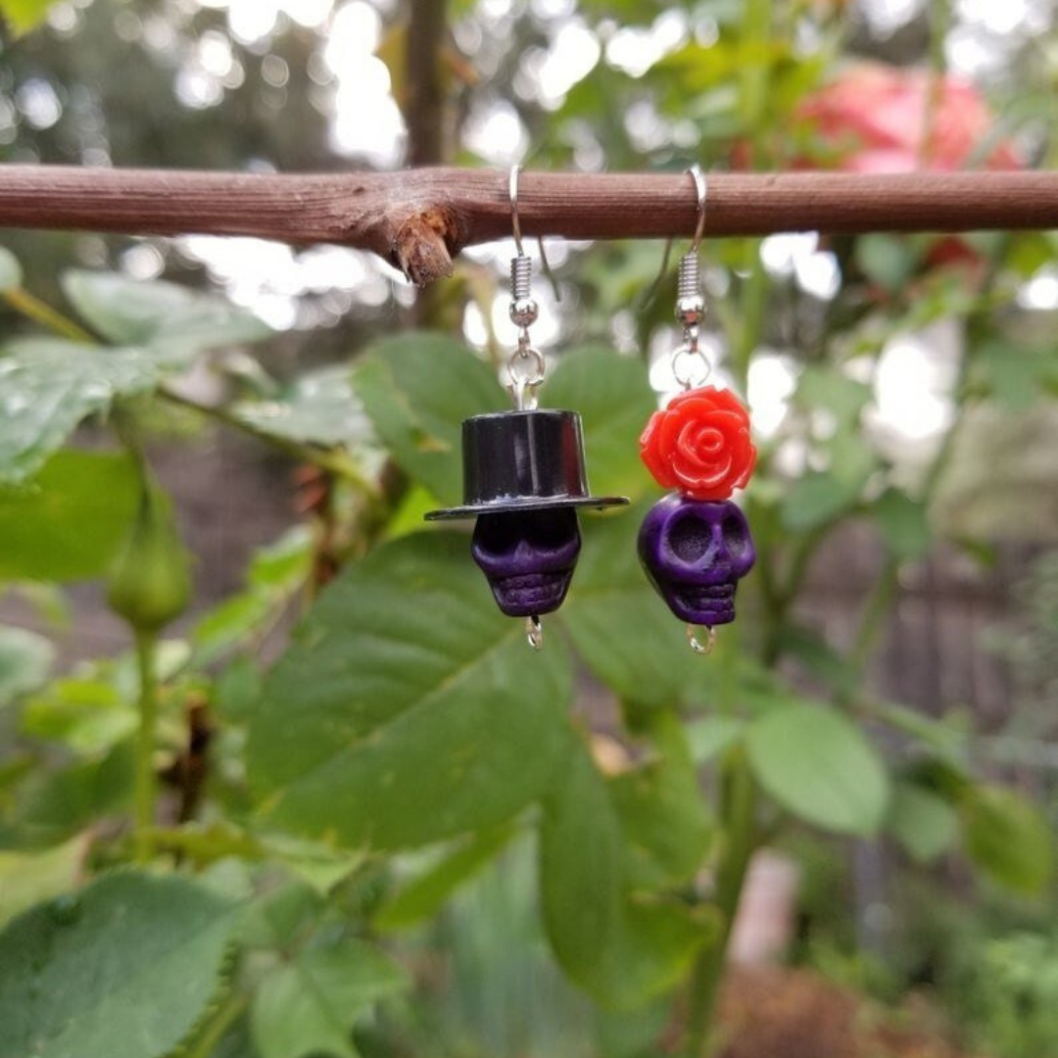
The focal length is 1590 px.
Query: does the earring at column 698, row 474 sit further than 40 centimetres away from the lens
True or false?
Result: False.
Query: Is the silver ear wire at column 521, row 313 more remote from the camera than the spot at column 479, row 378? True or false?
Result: False.
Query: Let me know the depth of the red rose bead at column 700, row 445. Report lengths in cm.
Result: Somewhere near 15.4 centimetres.
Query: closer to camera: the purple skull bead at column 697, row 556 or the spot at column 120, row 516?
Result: The purple skull bead at column 697, row 556, I think.
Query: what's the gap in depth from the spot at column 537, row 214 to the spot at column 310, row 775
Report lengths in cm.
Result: I'd say 3.0 centimetres.
